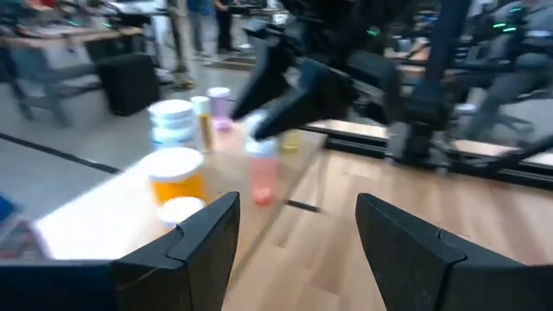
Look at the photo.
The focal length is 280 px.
[INFO] camera range gap the spot at (30, 15) over the spot at (90, 166): 0.65m
[INFO] estimated depth of the spot at (250, 212): 0.27m
[INFO] farther from viewpoint the spot at (118, 215) vs the spot at (132, 130): the spot at (132, 130)
